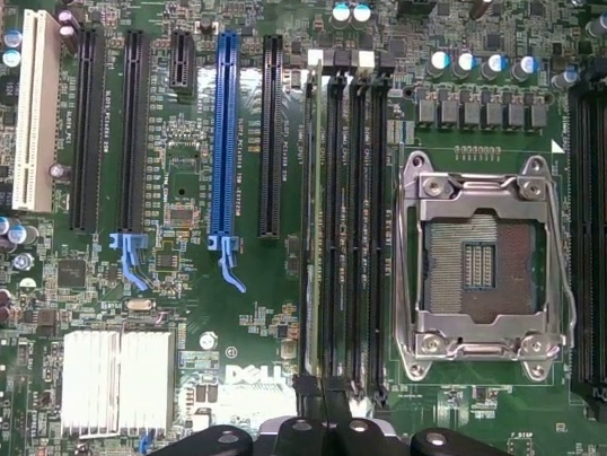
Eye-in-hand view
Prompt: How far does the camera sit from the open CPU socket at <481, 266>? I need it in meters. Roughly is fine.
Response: The depth is 0.20 meters.

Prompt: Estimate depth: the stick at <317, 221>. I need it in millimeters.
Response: It's about 202 millimeters away.

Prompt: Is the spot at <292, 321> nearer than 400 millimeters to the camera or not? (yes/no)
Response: Yes

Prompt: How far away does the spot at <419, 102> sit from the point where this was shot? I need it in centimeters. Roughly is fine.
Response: Depth: 21 centimeters.

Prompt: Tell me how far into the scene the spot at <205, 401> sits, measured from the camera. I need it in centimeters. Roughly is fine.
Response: The camera is 20 centimeters from the spot at <205, 401>.

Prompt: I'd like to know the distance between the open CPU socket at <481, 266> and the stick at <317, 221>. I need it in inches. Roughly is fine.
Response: That's roughly 3 inches.

